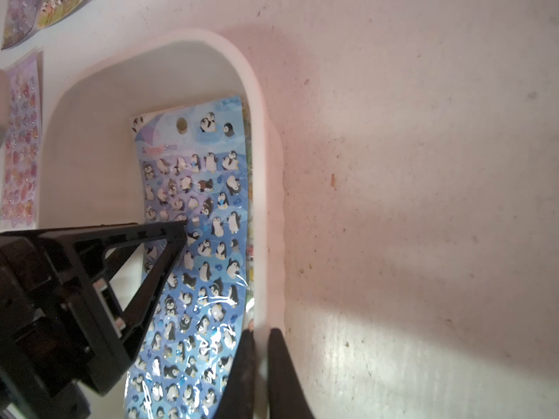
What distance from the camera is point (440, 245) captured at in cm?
12.8

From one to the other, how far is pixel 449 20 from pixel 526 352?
0.155 metres

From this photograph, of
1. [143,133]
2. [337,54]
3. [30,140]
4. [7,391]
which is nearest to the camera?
[7,391]

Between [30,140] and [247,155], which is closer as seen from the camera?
[247,155]

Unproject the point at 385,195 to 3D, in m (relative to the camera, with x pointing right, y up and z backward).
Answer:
(0.058, 0.008, -0.136)

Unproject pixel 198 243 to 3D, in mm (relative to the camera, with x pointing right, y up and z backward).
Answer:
(-57, -22, -161)

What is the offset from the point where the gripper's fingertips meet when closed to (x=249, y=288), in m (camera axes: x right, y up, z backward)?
(-0.013, 0.003, -0.057)

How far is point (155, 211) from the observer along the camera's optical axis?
0.565 ft

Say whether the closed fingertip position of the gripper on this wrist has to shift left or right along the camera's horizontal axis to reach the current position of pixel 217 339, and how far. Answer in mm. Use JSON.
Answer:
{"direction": "left", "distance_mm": 35}

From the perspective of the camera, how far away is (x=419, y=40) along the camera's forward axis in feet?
0.441

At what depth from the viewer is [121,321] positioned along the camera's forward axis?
11.2 cm

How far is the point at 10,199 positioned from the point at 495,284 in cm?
48.1

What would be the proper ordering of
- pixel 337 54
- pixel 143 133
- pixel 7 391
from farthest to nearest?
pixel 143 133 > pixel 337 54 > pixel 7 391

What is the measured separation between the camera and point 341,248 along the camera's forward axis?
0.468 ft

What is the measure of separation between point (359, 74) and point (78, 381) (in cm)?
20.5

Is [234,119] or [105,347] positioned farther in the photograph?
[234,119]

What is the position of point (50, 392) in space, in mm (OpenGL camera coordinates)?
(-95, -71, -89)

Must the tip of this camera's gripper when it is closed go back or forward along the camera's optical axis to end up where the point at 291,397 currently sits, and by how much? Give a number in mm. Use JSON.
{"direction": "back", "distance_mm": 32}

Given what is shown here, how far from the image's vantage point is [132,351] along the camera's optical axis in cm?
11.3

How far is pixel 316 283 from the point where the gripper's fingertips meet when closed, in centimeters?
6.0

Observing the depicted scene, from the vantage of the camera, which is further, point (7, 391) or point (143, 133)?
point (143, 133)

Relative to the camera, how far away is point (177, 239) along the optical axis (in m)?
0.156

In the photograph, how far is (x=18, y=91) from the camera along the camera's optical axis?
28.2cm

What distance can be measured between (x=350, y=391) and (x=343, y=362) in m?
0.015

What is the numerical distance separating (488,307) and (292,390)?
111 millimetres

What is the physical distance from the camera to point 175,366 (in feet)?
0.532

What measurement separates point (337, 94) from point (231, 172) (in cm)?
7.9
